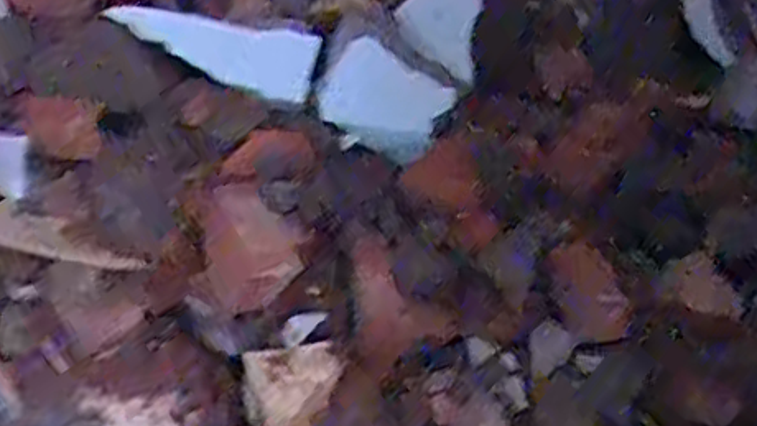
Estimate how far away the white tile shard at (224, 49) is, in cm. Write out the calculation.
Edge pixels: (102, 14), (315, 64)
Real size: about 17.1 cm
Size in the image = sqrt((315 - 102)^2 + (64 - 14)^2) = 219 px
Focal length: about 920 px
Distance = focal length * real size / size in the image = 920 * 17.1 / 219 = 71.8 cm
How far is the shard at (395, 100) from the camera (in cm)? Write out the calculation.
Edge pixels: (323, 76), (430, 143)
Real size: about 10.5 cm
Size in the image = sqrt((430 - 323)^2 + (143 - 76)^2) = 126 px
Distance = focal length * real size / size in the image = 920 * 10.5 / 126 = 76.7 cm
